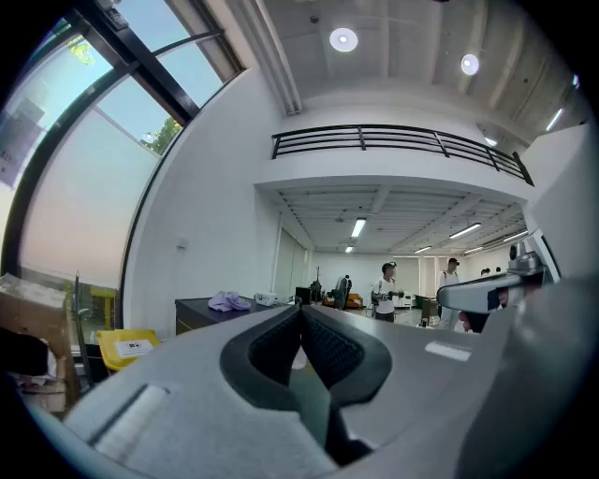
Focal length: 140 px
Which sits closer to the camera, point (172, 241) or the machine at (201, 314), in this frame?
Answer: the machine at (201, 314)
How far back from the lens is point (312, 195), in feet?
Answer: 8.5 ft
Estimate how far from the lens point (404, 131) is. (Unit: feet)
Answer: 5.7 ft
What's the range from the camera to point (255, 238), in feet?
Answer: 6.9 ft
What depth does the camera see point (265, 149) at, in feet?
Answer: 7.1 ft
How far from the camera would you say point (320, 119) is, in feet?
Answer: 7.8 ft
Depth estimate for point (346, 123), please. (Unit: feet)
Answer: 7.1 ft
